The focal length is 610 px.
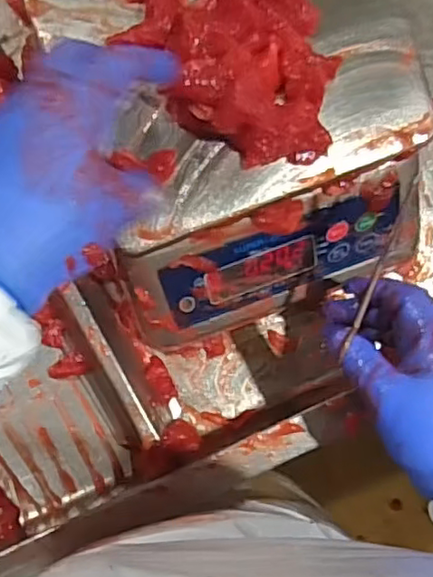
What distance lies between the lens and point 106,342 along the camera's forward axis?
47.3cm

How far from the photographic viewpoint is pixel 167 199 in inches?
16.55

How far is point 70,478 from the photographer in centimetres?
51.7

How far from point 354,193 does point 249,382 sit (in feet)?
0.580

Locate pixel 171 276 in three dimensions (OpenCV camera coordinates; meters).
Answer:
(-0.035, -0.006, 0.466)

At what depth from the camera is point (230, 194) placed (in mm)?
428

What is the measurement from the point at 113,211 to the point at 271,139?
0.135 metres

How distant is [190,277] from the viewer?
47.1 centimetres

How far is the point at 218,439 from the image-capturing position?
1.739ft

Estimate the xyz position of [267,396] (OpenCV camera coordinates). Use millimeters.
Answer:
(44, 98, 539)

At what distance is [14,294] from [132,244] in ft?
0.475

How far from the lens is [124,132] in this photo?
42.4 cm

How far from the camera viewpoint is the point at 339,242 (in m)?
0.491

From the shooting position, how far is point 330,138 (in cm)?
43.0

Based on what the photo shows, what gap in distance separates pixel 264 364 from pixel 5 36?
0.352 metres

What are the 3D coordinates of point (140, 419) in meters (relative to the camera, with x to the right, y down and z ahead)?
(-0.060, 0.105, 0.474)
